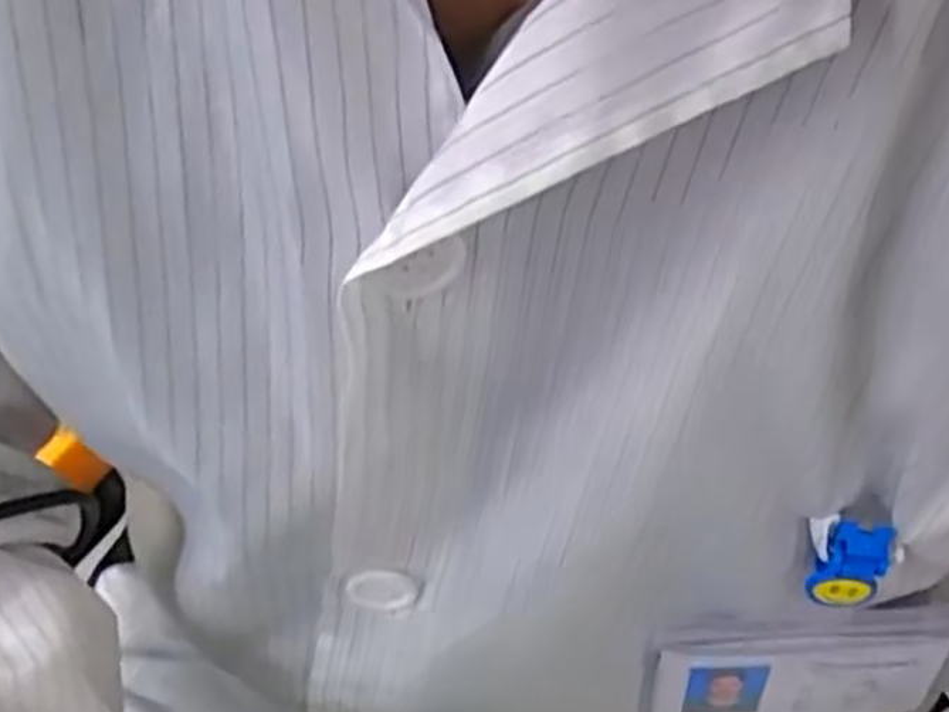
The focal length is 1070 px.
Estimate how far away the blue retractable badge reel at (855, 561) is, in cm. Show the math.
Opposite edges: (813, 561), (891, 561)
Actual size ≈ 2.1 cm
Size in the image = 891 - 813 = 78 px
Depth = focal length · actual size / size in the image = 1070 · 2.1 / 78 = 28.8 cm
